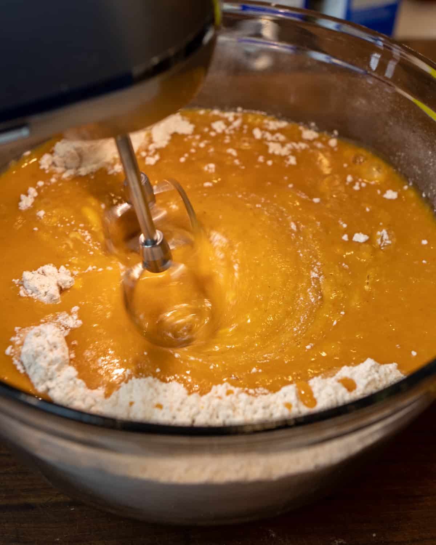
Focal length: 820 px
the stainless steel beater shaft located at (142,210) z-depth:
42.4 cm.
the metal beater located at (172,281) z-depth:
50.6 cm.
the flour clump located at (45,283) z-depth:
48.8 cm.
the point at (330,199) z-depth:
54.5 cm.
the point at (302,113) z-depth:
60.3 cm.
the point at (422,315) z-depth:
47.7 cm.
